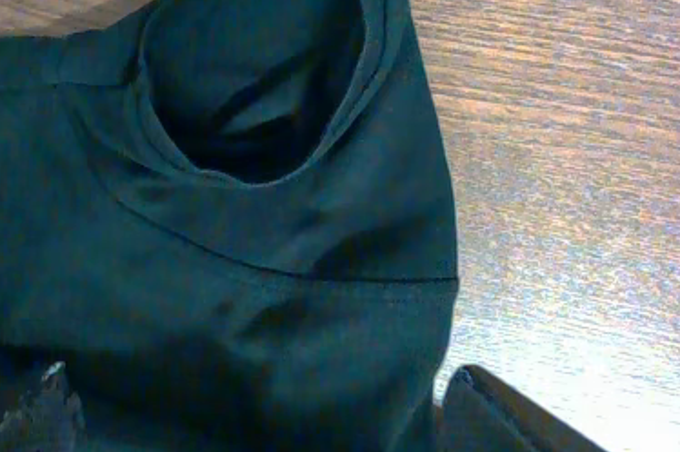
Aligning the TCP with the garment seen at x=135, y=198 requires a shift to the left.
The axial distance from the jaws to the garment seen at x=135, y=198 is 15 cm.
